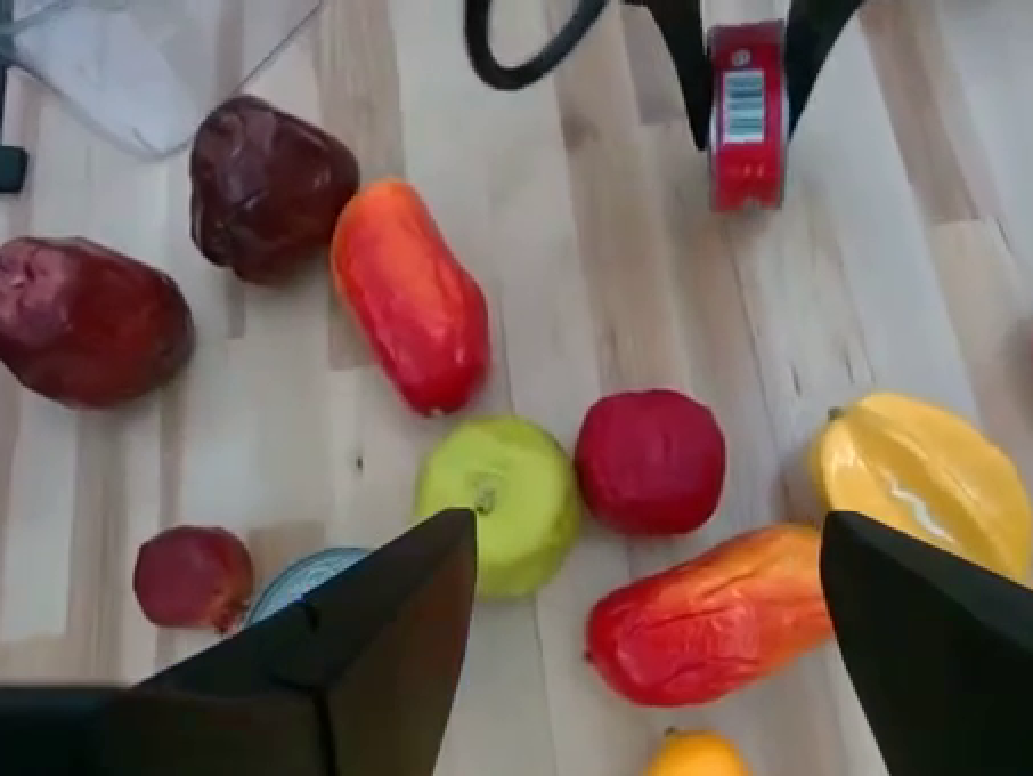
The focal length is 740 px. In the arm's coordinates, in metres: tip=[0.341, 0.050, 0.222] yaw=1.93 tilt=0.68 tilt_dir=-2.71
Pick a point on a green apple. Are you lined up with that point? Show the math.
Green apple: pixel (495, 503)
Spot straight below the gripper: (635, 612)
Gap right in the picture: about -0.054 m
Gap up in the picture: about 0.039 m
Picture right, in the arm's axes = (cos(yaw), sin(yaw)) = (cos(1.93), sin(1.93)) = (-0.352, 0.936)
Picture up, in the arm's axes = (-sin(yaw), cos(yaw)) = (-0.936, -0.352)
Move = gap right * picture right + gap up * picture up = -0.054 * (-0.352, 0.936) + 0.039 * (-0.936, -0.352) = (-0.017, -0.064) m
Goal = tip + move = (0.341, 0.050) + (-0.017, -0.064) = (0.324, -0.014) m
Length of the move = sqrt((-0.017)^2 + (-0.064)^2) = 0.066 m
Lined up (within 0.02 m)? 0.066 >= 0.02, so no
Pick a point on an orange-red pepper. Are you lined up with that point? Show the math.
Orange-red pepper: pixel (712, 610)
Spot straight below the gripper: (635, 612)
Gap right in the picture: about 0.029 m
Gap up in the picture: about 0.001 m
Picture right, in the arm's axes = (cos(yaw), sin(yaw)) = (cos(1.93), sin(1.93)) = (-0.352, 0.936)
Picture up, in the arm's axes = (-sin(yaw), cos(yaw)) = (-0.936, -0.352)
Move = gap right * picture right + gap up * picture up = 0.029 * (-0.352, 0.936) + 0.001 * (-0.936, -0.352) = (-0.011, 0.027) m
Goal = tip + move = (0.341, 0.050) + (-0.011, 0.027) = (0.330, 0.077) m
Length of the move = sqrt((-0.011)^2 + 0.027^2) = 0.029 m
Lined up (within 0.02 m)? 0.029 >= 0.02, so no
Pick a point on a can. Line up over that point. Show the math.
Can: pixel (746, 112)
Spot straight below the gripper: (635, 612)
Gap right in the picture: about 0.048 m
Gap up in the picture: about 0.200 m
Picture right, in the arm's axes = (cos(yaw), sin(yaw)) = (cos(1.93), sin(1.93)) = (-0.352, 0.936)
Picture up, in the arm's axes = (-sin(yaw), cos(yaw)) = (-0.936, -0.352)
Move = gap right * picture right + gap up * picture up = 0.048 * (-0.352, 0.936) + 0.200 * (-0.936, -0.352) = (-0.204, -0.025) m
Goal = tip + move = (0.341, 0.050) + (-0.204, -0.025) = (0.137, 0.025) m
Length of the move = sqrt((-0.204)^2 + (-0.025)^2) = 0.206 m
Lined up to begin with (within 0.02 m)? 0.206 >= 0.02, so no
